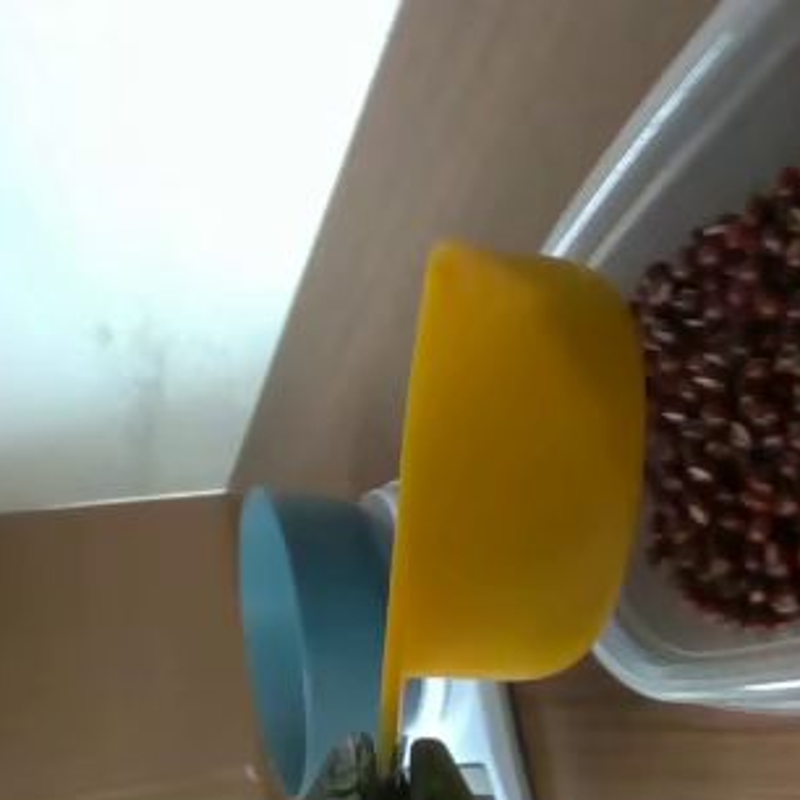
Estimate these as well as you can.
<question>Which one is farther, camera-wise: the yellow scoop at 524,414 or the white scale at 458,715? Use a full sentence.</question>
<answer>From the camera's viewpoint, the farther of the yellow scoop at 524,414 and the white scale at 458,715 is the white scale.</answer>
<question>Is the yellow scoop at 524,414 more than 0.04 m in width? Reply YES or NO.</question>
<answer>NO</answer>
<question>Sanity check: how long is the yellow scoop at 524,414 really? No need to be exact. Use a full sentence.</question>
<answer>In the real world, the longest dimension of the yellow scoop at 524,414 is about 0.05 m.</answer>
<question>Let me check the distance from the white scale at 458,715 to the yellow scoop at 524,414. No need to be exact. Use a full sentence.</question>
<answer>A string stretched from the white scale at 458,715 to the yellow scoop at 524,414 would measure 0.35 m.</answer>
